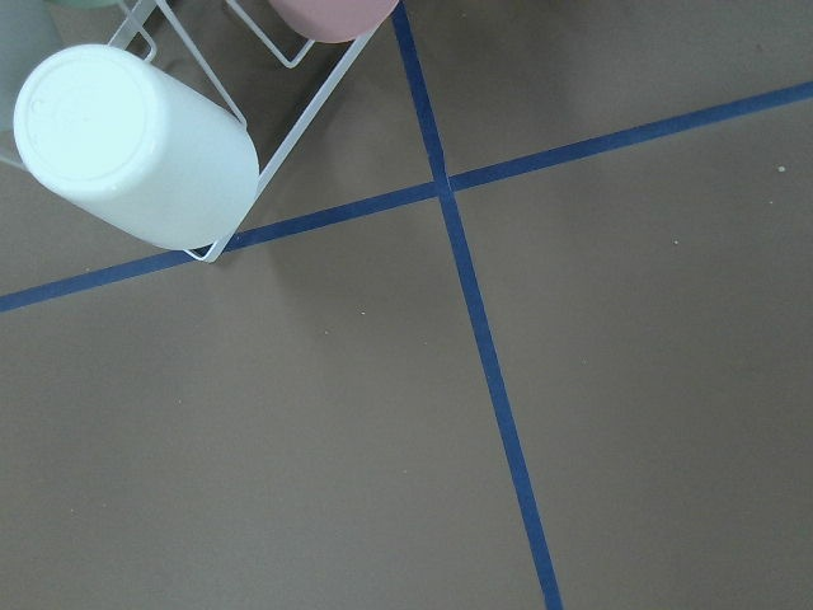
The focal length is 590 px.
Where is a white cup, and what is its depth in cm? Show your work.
Location: (114, 136)
Endpoints: (97, 215), (174, 79)
Span in the image = √((174 − 97)² + (215 − 79)²) = 156 px
Actual span ≈ 6.0 cm
Depth = focal length × actual span ÷ span in the image = 590 × 6.0 ÷ 156 = 22.7 cm
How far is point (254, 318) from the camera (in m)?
0.37
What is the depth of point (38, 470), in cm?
37.2
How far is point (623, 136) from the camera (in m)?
0.36
